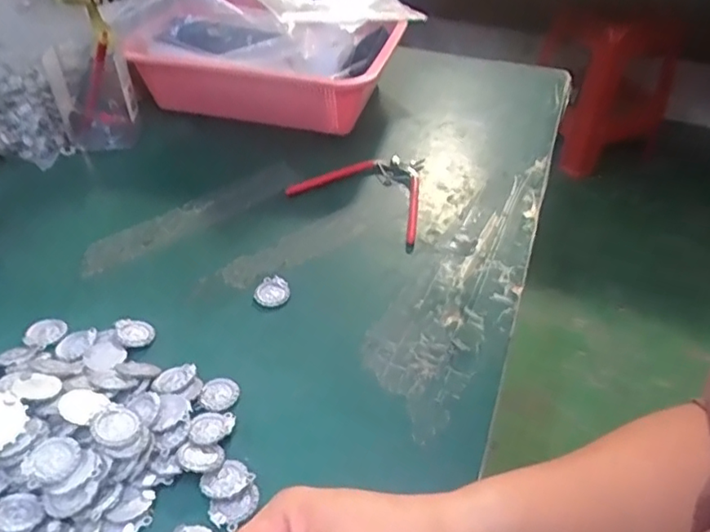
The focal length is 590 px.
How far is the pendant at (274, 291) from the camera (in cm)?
48.6
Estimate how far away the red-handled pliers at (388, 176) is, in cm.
58.5
